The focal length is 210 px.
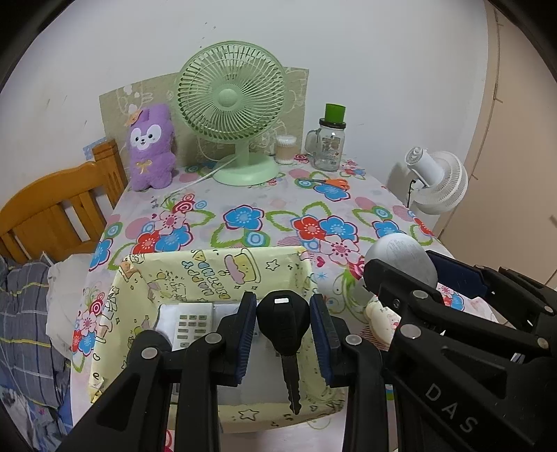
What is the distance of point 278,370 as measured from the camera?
0.199m

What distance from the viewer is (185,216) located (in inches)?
15.24

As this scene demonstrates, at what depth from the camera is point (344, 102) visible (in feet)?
1.805

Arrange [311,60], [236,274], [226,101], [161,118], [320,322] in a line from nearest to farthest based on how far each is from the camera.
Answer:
[320,322]
[236,274]
[226,101]
[161,118]
[311,60]

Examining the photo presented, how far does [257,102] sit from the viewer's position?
1.044 feet

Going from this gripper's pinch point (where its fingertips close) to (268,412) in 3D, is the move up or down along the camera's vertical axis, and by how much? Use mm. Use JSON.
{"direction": "down", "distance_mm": 71}

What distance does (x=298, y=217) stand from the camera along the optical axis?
399mm

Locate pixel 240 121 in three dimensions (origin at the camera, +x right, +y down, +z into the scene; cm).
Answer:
(-7.3, -22.3, 34.3)

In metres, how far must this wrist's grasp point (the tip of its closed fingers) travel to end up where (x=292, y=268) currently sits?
0.087

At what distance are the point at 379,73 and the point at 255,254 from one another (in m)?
0.736

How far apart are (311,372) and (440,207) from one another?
777 millimetres

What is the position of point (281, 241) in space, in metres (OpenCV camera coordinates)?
(0.001, -0.002, 0.347)

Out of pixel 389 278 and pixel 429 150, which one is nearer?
pixel 389 278

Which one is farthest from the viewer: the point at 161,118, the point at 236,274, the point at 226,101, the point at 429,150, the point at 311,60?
the point at 429,150

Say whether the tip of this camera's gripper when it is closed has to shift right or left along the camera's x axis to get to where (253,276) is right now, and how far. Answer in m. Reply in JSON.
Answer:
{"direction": "left", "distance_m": 0.028}

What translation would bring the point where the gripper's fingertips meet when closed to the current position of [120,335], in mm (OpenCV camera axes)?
(-148, 51, 13)

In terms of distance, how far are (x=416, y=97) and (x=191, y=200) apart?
0.882 m

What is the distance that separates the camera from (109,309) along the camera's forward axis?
0.458 feet

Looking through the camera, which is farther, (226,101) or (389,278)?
(226,101)

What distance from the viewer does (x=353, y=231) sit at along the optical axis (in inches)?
14.86

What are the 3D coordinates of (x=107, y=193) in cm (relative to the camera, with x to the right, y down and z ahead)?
(-51.0, -14.7, 46.5)

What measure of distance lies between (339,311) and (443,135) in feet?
3.453

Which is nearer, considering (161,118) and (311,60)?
(161,118)

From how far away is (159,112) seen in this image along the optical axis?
39.4 centimetres

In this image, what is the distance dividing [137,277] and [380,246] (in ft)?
0.751

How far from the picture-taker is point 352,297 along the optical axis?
277 mm

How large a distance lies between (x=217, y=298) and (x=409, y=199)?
0.789m
